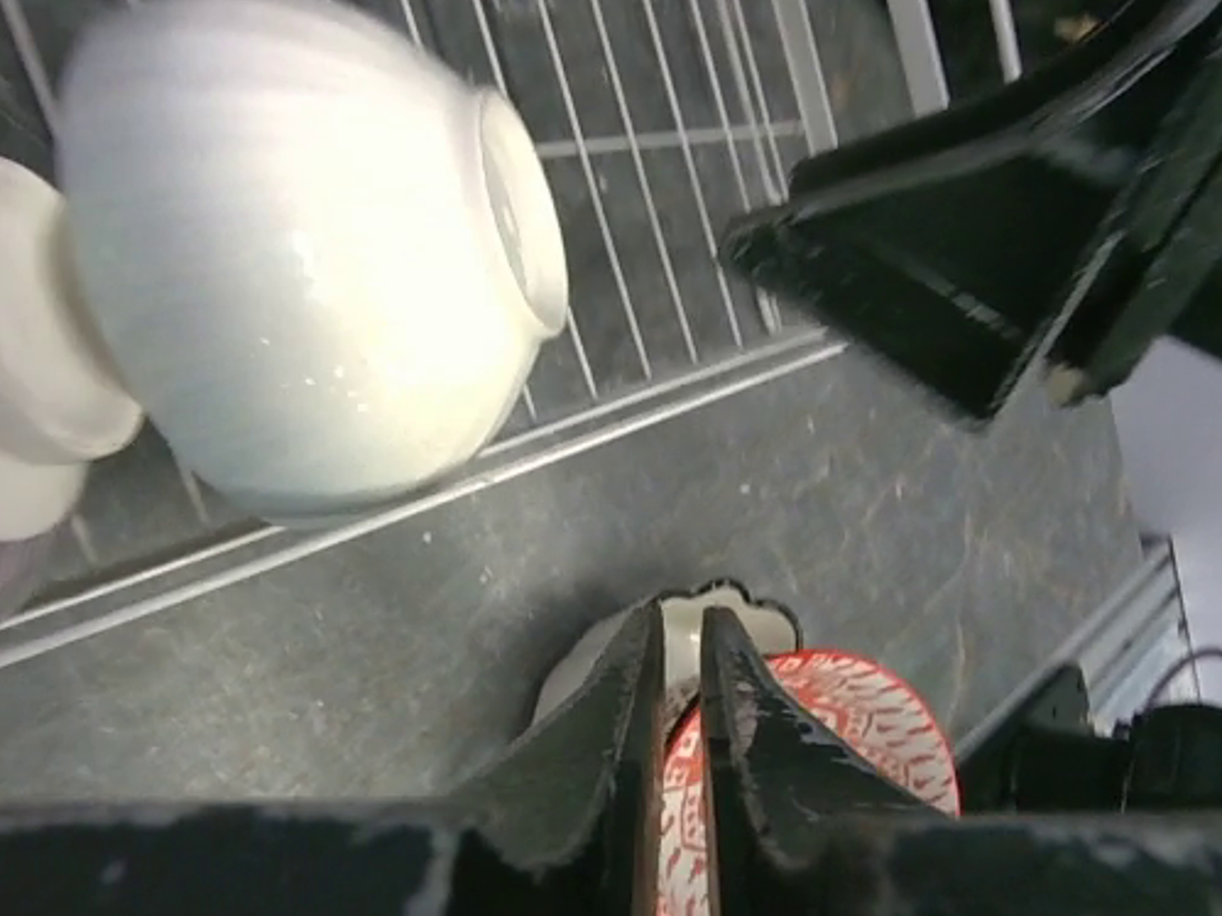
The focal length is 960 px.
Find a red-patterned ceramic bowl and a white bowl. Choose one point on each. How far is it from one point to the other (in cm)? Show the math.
Red-patterned ceramic bowl: at (858, 699), depth ≈ 34.0 cm
White bowl: at (324, 270), depth ≈ 16.9 cm
Gap across the image ≈ 16.6 cm
Depth gap = 34.0 - 16.9 = 17.1 cm
Straight-line distance = √(gap across the image² + depth gap²) = √(16.6² + 17.1²) = 23.8 cm
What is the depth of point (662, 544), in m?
0.40
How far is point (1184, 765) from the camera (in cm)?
48.1
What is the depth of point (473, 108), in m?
0.20
